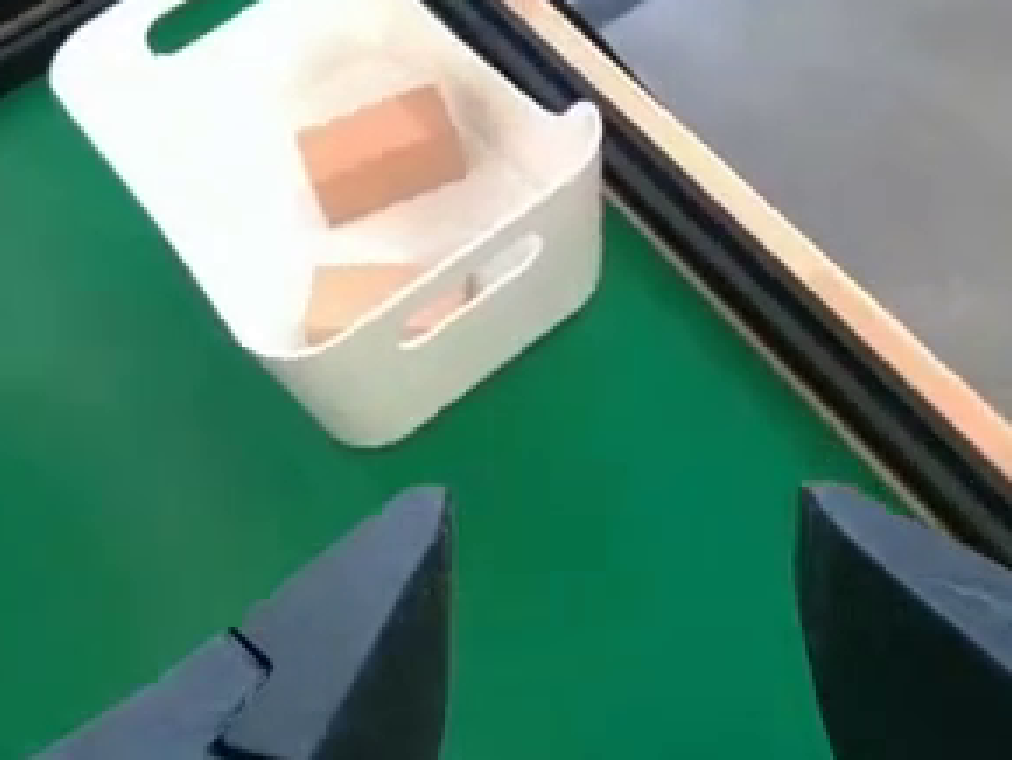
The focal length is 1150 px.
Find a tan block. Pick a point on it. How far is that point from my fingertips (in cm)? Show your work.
Where the fingertips would meet: at (652, 551), depth ≈ 10.9 cm
Tan block: at (383, 152), depth ≈ 44.3 cm
Forward = object depth − fingertip depth = 44.3 − 10.9 = 33.4 cm
Right of the fingertips ≈ -7.2 cm
Down from the fingertips ≈ -9.7 cm
Distance = √(forward² + right² + down²) = √(33.4² + (-7.2)² + (-9.7)²) = 35.5 cm
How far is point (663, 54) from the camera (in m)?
1.61
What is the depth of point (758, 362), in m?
0.41
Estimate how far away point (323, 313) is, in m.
0.43
